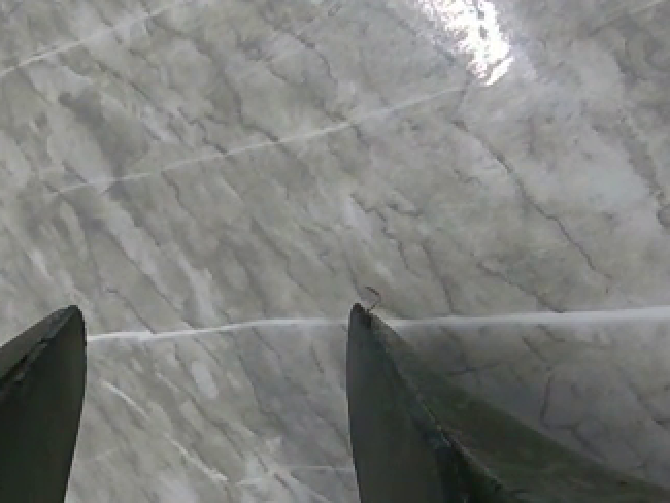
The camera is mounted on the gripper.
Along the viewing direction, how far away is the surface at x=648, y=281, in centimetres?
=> 13.7 centimetres
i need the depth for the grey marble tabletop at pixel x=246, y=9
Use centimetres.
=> 16.5 centimetres
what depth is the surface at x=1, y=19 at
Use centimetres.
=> 20.8 centimetres
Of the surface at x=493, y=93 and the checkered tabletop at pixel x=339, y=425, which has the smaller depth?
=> I'd need a view that shows the checkered tabletop, and this one doesn't.
